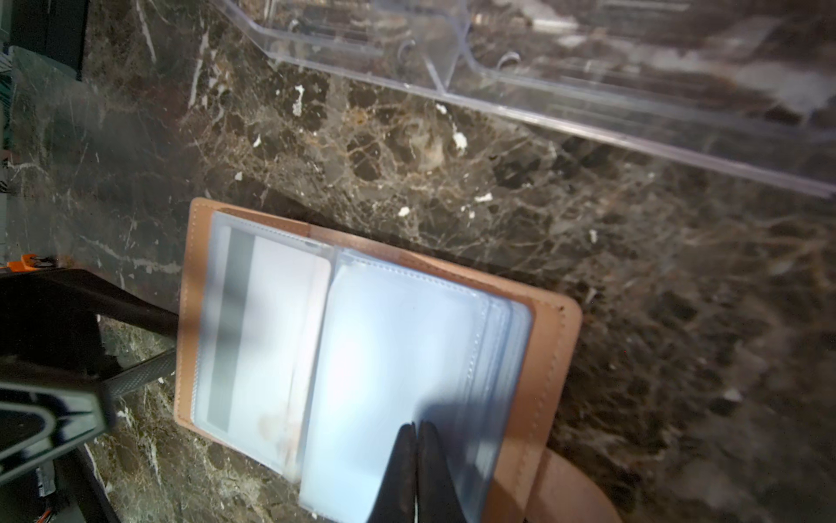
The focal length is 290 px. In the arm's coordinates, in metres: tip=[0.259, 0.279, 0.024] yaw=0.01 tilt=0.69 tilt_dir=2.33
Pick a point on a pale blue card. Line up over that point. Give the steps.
Pale blue card: at (398, 340)
Going straight down, the gripper lands at: (427, 423)
Gap right in the picture ≈ -0.005 m
Gap up in the picture ≈ 0.029 m
Picture right, in the arm's axes = (cos(yaw), sin(yaw)) = (cos(0.01), sin(0.01)) = (1.000, 0.010)
Picture up, in the arm's axes = (-sin(yaw), cos(yaw)) = (-0.010, 1.000)
Move = gap right × picture right + gap up × picture up = -0.005 × (1.000, 0.010) + 0.029 × (-0.010, 1.000) = (-0.005, 0.029) m
New position = tip + move = (0.259, 0.279) + (-0.005, 0.029) = (0.254, 0.308) m
Length of the move = √((-0.005)² + 0.029²) = 0.029 m
Lined up already (within 0.02 m)? 0.029 ≥ 0.02, so no
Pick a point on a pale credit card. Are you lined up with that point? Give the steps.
Pale credit card: at (275, 325)
Going straight down, the gripper lands at: (427, 423)
Gap right in the picture ≈ -0.061 m
Gap up in the picture ≈ 0.030 m
Picture right, in the arm's axes = (cos(yaw), sin(yaw)) = (cos(0.01), sin(0.01)) = (1.000, 0.010)
Picture up, in the arm's axes = (-sin(yaw), cos(yaw)) = (-0.010, 1.000)
Move = gap right × picture right + gap up × picture up = -0.061 × (1.000, 0.010) + 0.030 × (-0.010, 1.000) = (-0.061, 0.029) m
New position = tip + move = (0.259, 0.279) + (-0.061, 0.029) = (0.198, 0.308) m
Length of the move = √((-0.061)² + 0.029²) = 0.068 m
Lined up (within 0.02 m)? 0.068 ≥ 0.02, so no
